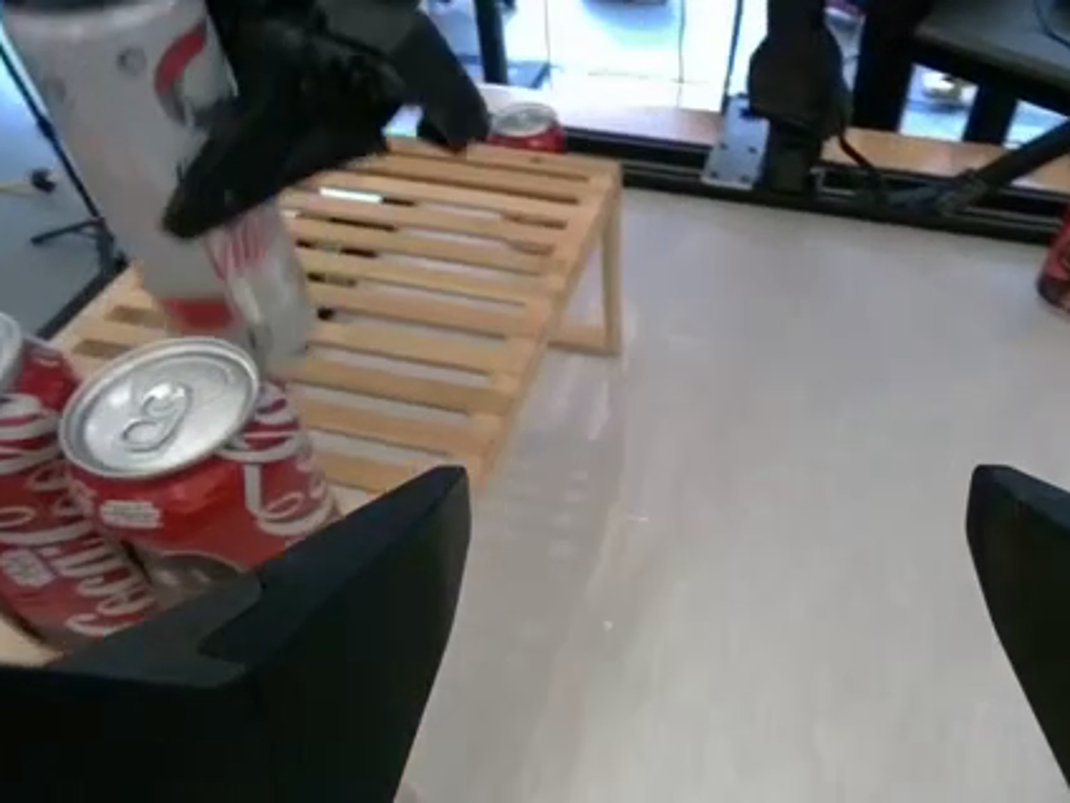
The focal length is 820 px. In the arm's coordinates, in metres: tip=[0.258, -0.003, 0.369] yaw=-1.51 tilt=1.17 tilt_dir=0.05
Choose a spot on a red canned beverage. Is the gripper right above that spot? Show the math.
Red canned beverage: at (200, 483)
Going straight down, the gripper lands: below the image
Error right in the image: about -0.129 m
Error up in the image: about 0.072 m
Image right, in the arm's axes = (cos(yaw), sin(yaw)) = (cos(-1.51), sin(-1.51)) = (0.061, -0.998)
Image up, in the arm's axes = (-sin(yaw), cos(yaw)) = (0.998, 0.061)
Move = error right * image right + error up * image up = -0.129 * (0.061, -0.998) + 0.072 * (0.998, 0.061) = (0.064, 0.133) m
New position = tip + move = (0.258, -0.003) + (0.064, 0.133) = (0.322, 0.130) m
Distance to move = sqrt(0.064^2 + 0.133^2) = 0.148 m
Lined up (within 0.02 m)? 0.148 >= 0.02, so no
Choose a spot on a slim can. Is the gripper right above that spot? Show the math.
Slim can: at (104, 8)
Going straight down, the gripper lands: below the image
Error right in the image: about -0.167 m
Error up in the image: about 0.174 m
Image right, in the arm's axes = (cos(yaw), sin(yaw)) = (cos(-1.51), sin(-1.51)) = (0.061, -0.998)
Image up, in the arm's axes = (-sin(yaw), cos(yaw)) = (0.998, 0.061)
Move = error right * image right + error up * image up = -0.167 * (0.061, -0.998) + 0.174 * (0.998, 0.061) = (0.163, 0.177) m
New position = tip + move = (0.258, -0.003) + (0.163, 0.177) = (0.421, 0.174) m
Distance to move = sqrt(0.163^2 + 0.177^2) = 0.241 m
Lined up (within 0.02 m)? 0.241 >= 0.02, so no
